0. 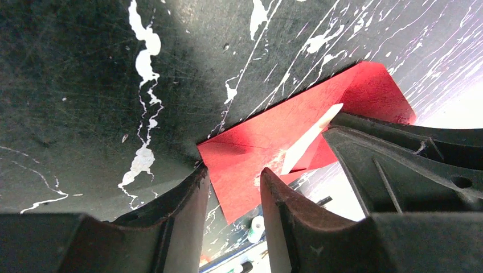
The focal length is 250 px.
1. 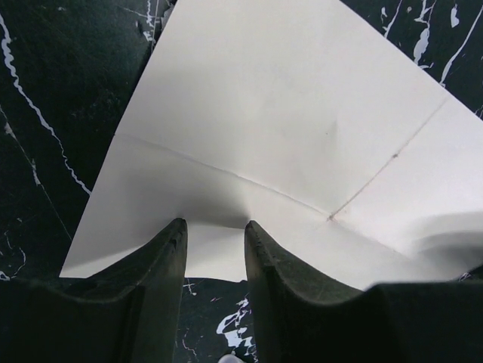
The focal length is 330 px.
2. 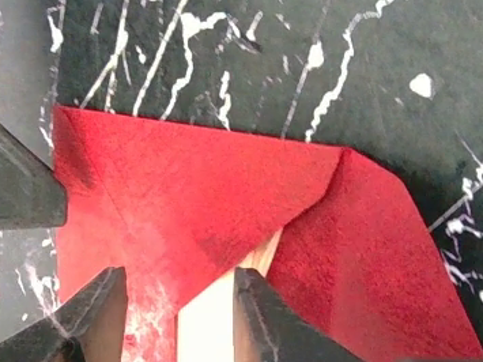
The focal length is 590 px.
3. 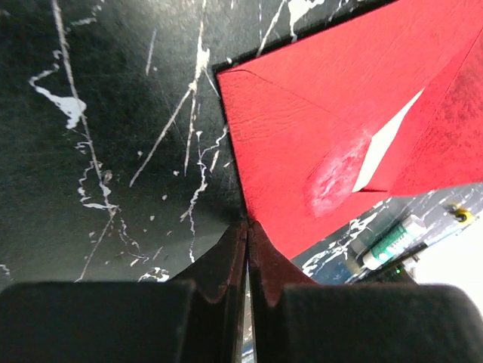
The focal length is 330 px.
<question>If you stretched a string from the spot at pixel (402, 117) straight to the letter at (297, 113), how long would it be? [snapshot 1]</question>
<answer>76 millimetres.</answer>
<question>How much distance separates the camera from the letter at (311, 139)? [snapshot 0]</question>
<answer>197 millimetres.</answer>
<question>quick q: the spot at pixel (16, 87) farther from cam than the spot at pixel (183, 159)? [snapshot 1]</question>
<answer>No.</answer>
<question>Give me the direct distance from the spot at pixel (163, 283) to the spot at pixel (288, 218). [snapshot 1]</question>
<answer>107 millimetres.</answer>
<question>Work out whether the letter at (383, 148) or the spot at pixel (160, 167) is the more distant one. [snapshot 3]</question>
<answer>The letter at (383, 148).</answer>
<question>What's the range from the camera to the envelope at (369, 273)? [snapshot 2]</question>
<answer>144 millimetres.</answer>
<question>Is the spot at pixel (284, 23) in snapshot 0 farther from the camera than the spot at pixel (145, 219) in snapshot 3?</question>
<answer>No.</answer>
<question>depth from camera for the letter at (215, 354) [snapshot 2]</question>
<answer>180 millimetres.</answer>
